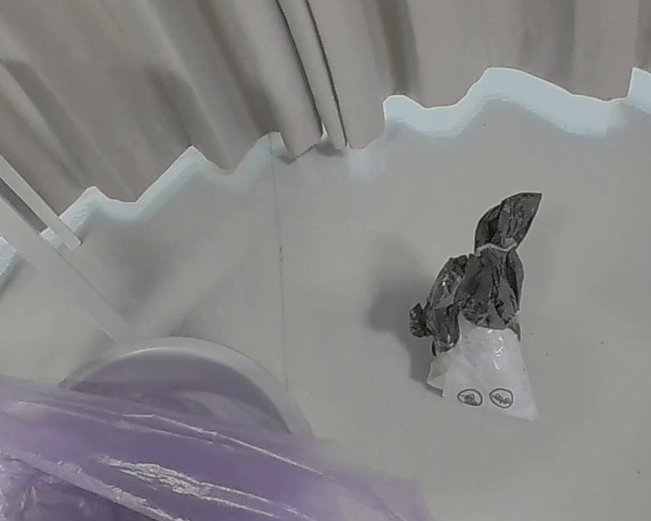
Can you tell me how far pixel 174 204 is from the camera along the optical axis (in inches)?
29.58

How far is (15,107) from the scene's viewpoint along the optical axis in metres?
0.652

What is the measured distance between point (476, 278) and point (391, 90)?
45.2 centimetres

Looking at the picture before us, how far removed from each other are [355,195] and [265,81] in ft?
0.661

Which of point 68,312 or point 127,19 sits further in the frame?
point 68,312

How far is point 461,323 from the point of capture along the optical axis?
41.0 centimetres

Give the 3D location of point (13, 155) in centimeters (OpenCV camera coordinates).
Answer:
(-53.7, -23.1, 67.4)

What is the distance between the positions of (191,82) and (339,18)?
0.216m

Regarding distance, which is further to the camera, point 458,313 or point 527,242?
point 527,242

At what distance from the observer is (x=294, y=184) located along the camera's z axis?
2.343ft

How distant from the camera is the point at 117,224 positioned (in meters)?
0.756

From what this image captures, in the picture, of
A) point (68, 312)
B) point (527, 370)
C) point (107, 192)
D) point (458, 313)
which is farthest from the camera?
point (107, 192)

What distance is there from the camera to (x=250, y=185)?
736 mm

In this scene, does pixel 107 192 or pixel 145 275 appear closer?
pixel 145 275

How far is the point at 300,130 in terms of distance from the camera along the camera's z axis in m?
0.681

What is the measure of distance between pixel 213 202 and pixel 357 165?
0.235m

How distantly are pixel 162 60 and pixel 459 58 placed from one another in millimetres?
415

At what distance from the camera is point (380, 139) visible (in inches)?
29.29

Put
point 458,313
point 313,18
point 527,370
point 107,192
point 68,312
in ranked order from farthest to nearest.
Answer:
point 107,192, point 68,312, point 313,18, point 527,370, point 458,313

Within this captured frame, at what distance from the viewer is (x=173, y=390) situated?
0.291 m

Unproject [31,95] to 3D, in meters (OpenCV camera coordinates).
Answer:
(-0.424, -0.292, 0.588)

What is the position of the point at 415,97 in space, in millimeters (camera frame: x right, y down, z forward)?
(145, -249, 714)

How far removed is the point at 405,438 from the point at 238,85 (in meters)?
0.554
